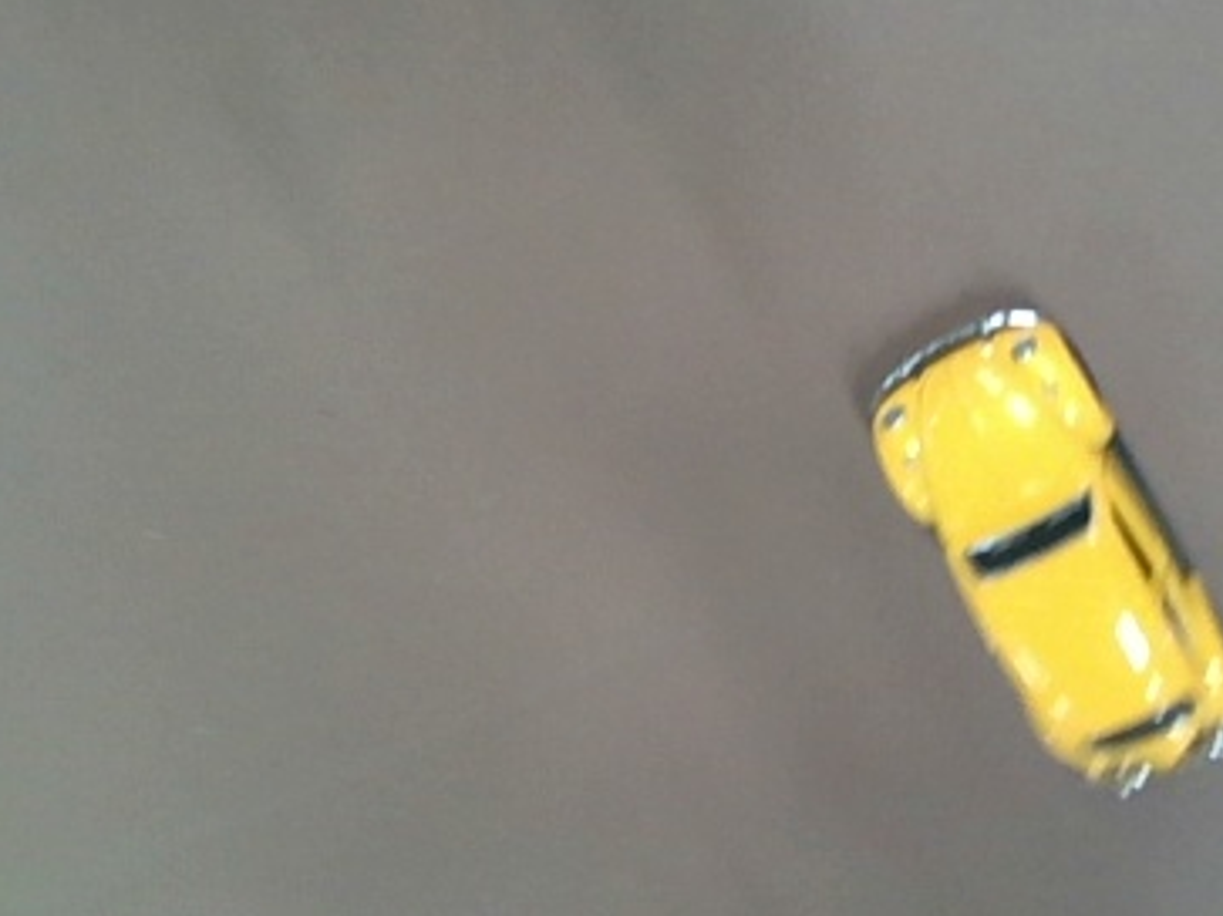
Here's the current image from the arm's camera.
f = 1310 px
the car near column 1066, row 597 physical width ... 5 cm.
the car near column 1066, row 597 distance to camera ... 27 cm.
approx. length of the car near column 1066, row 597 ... 11 cm.
